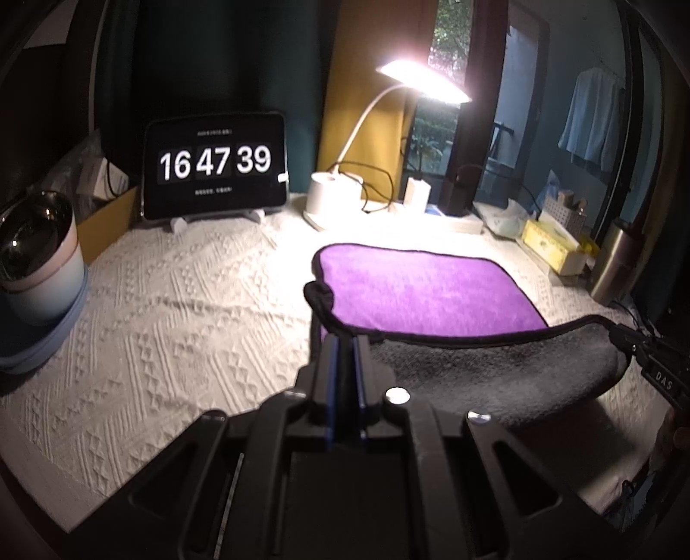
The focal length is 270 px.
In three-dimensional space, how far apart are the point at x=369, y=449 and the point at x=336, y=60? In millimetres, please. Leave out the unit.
488
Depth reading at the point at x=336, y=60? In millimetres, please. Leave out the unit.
329
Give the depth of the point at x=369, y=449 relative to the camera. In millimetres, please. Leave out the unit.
65
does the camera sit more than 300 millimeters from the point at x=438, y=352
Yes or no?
no
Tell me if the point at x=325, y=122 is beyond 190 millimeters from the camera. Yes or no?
yes
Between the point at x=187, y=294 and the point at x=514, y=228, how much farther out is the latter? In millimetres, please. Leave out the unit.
227
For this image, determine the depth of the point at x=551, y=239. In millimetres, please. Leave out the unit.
366
